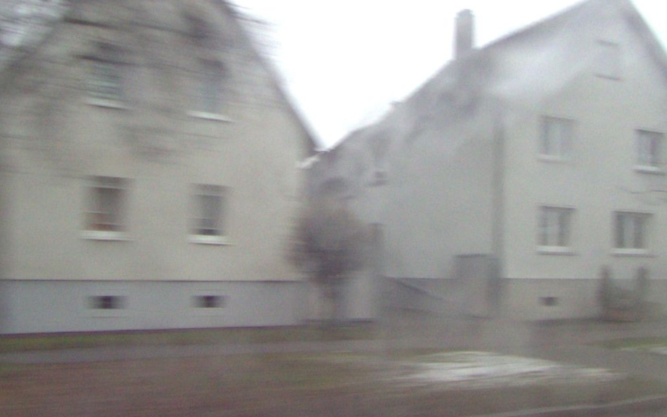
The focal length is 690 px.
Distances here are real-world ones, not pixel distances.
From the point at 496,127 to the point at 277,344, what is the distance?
516 inches

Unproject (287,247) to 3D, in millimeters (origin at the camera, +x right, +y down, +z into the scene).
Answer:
(-1178, 941, 17113)

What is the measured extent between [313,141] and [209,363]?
10.7 metres

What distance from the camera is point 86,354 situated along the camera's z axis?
26.6ft

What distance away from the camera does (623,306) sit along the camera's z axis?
21076 mm

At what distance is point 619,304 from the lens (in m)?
21.1

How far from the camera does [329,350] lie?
30.4ft

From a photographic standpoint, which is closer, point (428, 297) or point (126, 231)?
point (126, 231)

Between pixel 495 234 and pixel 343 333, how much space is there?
965 centimetres

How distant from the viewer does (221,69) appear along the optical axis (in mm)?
6759

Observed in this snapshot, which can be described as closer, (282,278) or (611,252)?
(282,278)

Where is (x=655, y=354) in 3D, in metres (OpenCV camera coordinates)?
(5.25, 2.32, 11.65)

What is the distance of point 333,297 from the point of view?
18.0 m

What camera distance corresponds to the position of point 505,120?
829 inches

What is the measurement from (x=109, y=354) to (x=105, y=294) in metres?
7.14

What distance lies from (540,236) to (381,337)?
11.1 meters

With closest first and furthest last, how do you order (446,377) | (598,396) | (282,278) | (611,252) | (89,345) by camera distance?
(446,377)
(598,396)
(89,345)
(282,278)
(611,252)

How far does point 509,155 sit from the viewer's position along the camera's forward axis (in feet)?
68.9

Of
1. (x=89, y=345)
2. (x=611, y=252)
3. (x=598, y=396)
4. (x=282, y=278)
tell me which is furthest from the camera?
(x=611, y=252)

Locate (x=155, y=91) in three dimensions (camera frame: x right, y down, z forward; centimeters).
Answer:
(-405, -253, 1565)

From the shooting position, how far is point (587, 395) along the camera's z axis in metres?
8.12

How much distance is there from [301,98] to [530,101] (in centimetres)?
786
